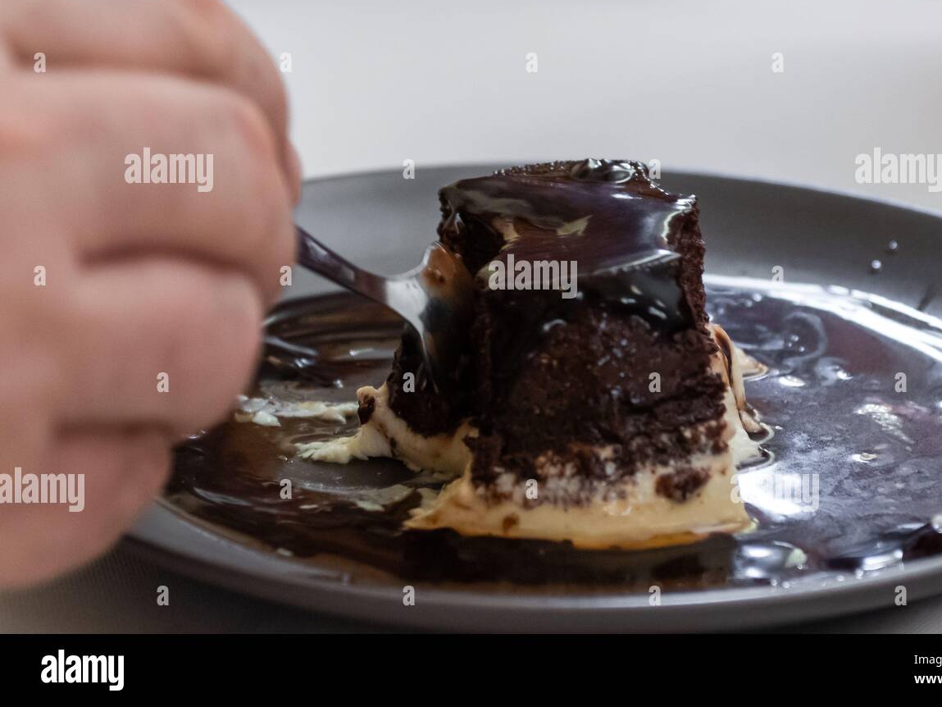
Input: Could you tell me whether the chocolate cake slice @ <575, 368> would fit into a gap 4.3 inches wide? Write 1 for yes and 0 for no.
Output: 1
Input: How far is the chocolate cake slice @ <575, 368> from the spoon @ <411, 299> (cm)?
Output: 4.0 centimeters.
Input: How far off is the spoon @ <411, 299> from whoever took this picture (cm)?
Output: 37.3 centimeters.
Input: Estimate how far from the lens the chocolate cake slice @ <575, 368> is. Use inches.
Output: 13.7 inches.
